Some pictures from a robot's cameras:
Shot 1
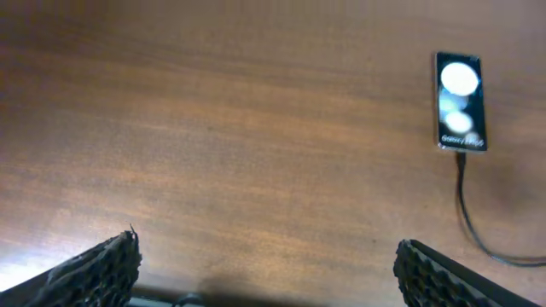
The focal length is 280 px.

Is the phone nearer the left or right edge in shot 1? Right
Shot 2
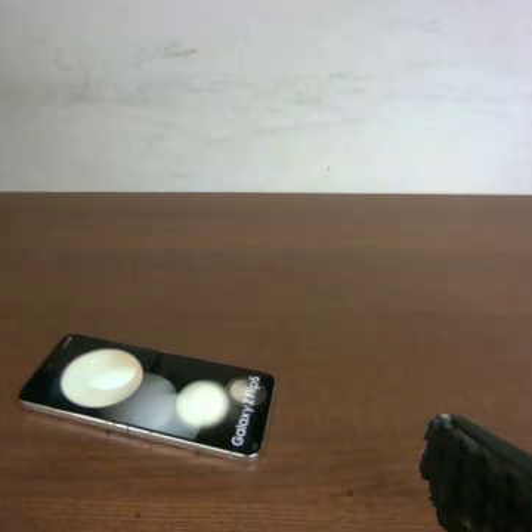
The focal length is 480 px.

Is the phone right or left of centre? Left
